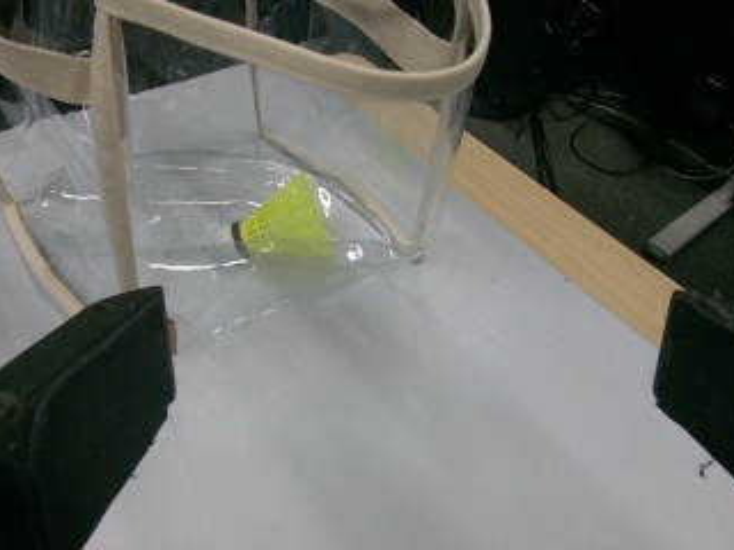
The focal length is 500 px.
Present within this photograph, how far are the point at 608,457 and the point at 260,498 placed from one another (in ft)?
0.68

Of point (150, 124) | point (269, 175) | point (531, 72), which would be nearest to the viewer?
point (269, 175)

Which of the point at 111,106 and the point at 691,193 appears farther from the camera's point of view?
the point at 691,193

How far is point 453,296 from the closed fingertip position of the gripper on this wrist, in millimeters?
260

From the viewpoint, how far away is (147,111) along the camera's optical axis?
471 mm

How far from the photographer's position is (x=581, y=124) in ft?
5.30

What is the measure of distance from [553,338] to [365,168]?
211 mm

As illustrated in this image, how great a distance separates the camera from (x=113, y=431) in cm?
6.9

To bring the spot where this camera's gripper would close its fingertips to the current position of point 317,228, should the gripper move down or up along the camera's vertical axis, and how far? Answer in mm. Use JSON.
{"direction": "up", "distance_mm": 39}

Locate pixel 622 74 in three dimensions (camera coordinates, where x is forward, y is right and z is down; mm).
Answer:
(1610, 835, -656)

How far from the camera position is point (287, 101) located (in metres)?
0.49

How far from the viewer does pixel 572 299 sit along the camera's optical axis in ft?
1.23

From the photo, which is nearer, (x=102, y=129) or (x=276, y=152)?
(x=102, y=129)

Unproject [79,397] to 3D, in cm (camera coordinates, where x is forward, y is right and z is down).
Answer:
(6.1, -3.6, 1.5)

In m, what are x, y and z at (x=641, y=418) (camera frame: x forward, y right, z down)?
(0.317, 0.176, 0.092)

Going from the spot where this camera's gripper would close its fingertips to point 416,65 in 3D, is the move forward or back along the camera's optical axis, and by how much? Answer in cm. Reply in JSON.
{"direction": "forward", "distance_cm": 15.9}

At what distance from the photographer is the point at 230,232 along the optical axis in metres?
0.38

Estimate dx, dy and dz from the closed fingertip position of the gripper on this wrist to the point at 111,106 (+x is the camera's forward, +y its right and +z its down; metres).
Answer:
(0.085, -0.111, -0.073)

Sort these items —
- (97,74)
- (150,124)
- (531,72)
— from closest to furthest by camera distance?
(97,74) < (150,124) < (531,72)

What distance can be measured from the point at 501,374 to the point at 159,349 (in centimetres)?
28.2

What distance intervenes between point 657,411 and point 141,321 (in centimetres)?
34.2

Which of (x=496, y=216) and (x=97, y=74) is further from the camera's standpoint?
(x=496, y=216)

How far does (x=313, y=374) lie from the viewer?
0.32 metres

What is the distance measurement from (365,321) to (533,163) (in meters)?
1.28

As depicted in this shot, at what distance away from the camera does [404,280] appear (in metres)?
0.37

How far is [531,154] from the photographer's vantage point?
4.898 feet

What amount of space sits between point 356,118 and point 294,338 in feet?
0.84
